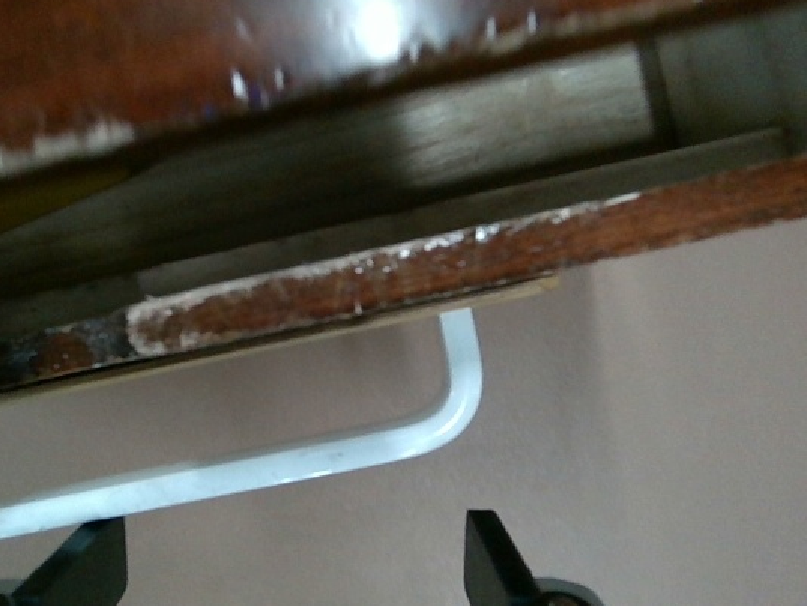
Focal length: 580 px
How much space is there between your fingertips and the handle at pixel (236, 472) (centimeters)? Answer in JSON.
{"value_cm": 4.0}
